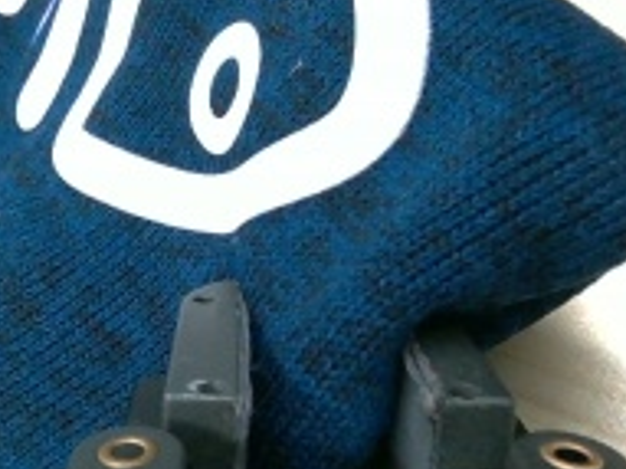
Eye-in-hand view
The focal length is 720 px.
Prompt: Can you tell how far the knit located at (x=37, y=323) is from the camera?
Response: The distance between the lens and the knit located at (x=37, y=323) is 0.118 metres.

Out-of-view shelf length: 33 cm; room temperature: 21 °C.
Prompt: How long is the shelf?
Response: 33 cm

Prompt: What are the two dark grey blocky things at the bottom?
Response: Gripper fingers

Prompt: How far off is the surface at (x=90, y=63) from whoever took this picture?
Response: Relative to the camera, the surface at (x=90, y=63) sits at a depth of 0.141 metres.

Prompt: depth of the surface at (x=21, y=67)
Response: The photo places the surface at (x=21, y=67) at a depth of 0.159 metres.

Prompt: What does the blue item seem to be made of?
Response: Knitted fabric

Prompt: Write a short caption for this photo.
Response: A gripper reaches toward a blue item with a white printed design.

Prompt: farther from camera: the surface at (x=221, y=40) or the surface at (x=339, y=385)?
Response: Seen from the camera, of the surface at (x=221, y=40) and the surface at (x=339, y=385) the further one is the surface at (x=221, y=40).

